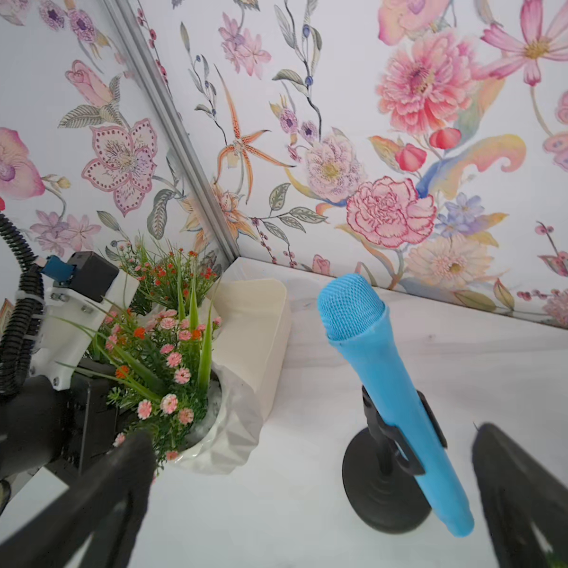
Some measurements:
Along the approach vector, what's the offset from the TCP to the blue microphone?
Approximately 12.0 cm

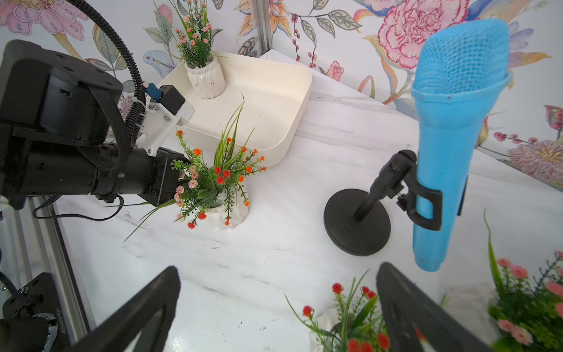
Along the approach vector, what's the offset from the TCP to the black round disc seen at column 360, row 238?
Approximately 18.6 cm

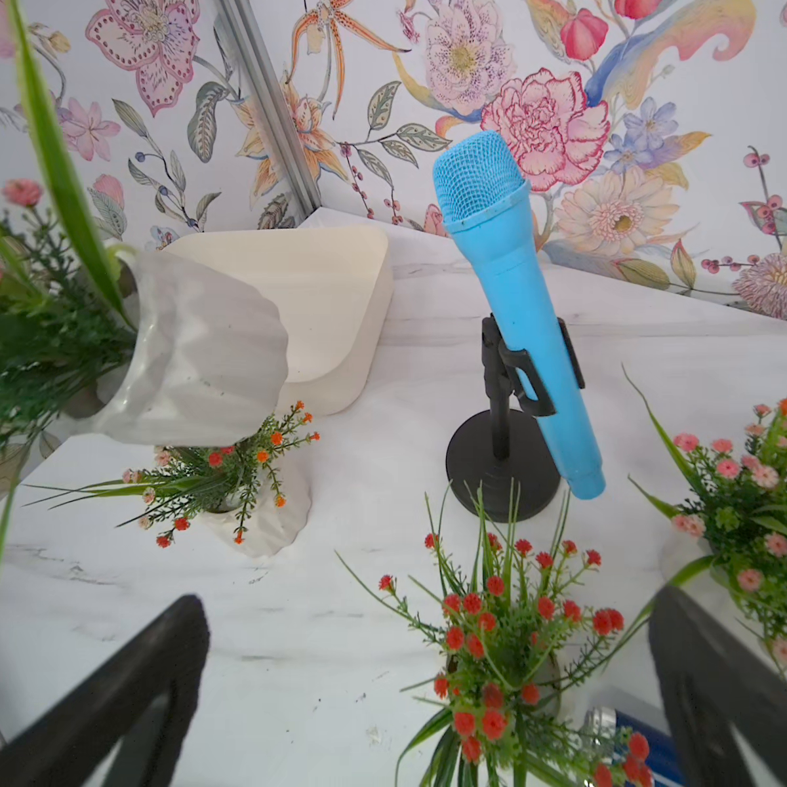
Along the approach vector, what's the offset from the TCP to the blue microphone?
Approximately 17.2 cm

